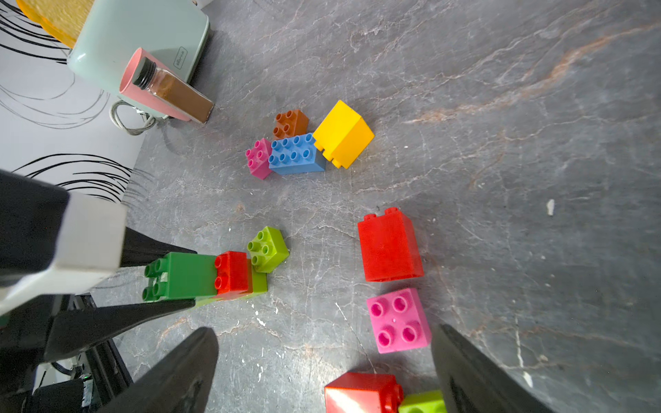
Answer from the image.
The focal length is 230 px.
Q1. Suppose the orange brick at <290, 124> is to be moved into the pink brick at <396, 320>'s column of the photo. Is the needed shift toward the right?
A1. yes

Q2. After a horizontal flip of the picture, would the orange brick at <290, 124> sit further to the left or right than the pink brick at <396, 320>?
A2. right

Q3. If the camera image were mistakenly flipped horizontally, would the tall red brick at <389, 247> appear to the left or right of the gripper?
A3. left

